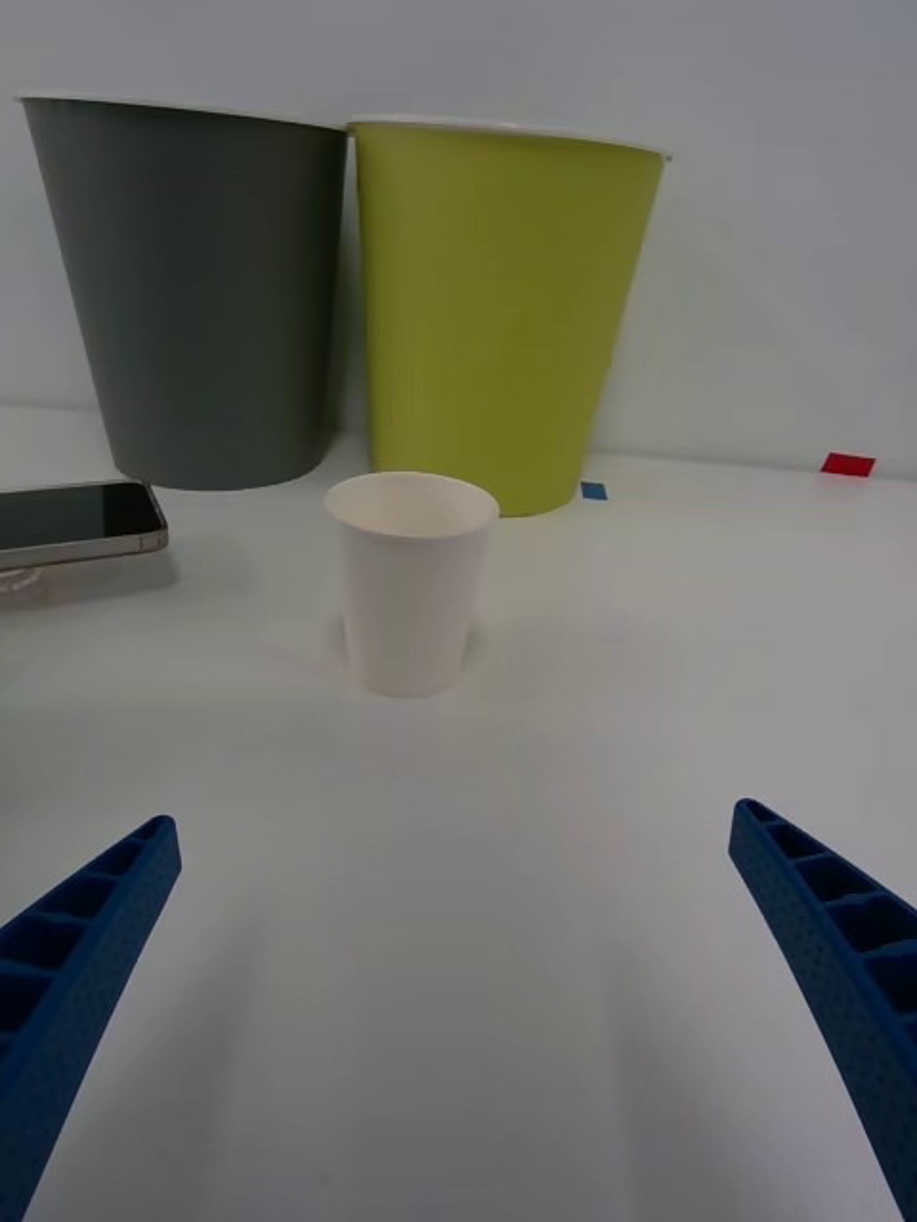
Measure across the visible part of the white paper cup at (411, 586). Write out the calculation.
Physical span ~ 10.1 cm
Edge pixels: (411, 472), (411, 697)
Span in pixels = 697 - 472 = 225 px
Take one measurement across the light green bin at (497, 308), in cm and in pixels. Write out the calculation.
Physical span ~ 16.7 cm
Edge pixels: (366, 309), (617, 335)
Span in pixels = sqrt((617 - 366)**2 + (335 - 309)**2) = 252 px
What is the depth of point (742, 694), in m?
0.357
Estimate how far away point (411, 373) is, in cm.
48.3
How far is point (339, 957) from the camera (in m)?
0.219
